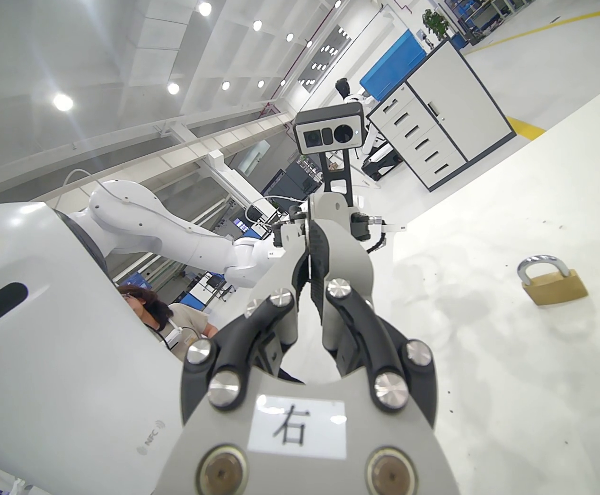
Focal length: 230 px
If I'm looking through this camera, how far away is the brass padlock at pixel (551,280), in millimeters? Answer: 199
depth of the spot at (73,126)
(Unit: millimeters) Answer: 2643
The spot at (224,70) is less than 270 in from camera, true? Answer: Yes
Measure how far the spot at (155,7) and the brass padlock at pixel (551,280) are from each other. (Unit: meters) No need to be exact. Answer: 4.14
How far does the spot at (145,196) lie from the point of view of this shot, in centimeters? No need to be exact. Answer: 44
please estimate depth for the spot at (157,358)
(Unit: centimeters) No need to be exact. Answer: 35
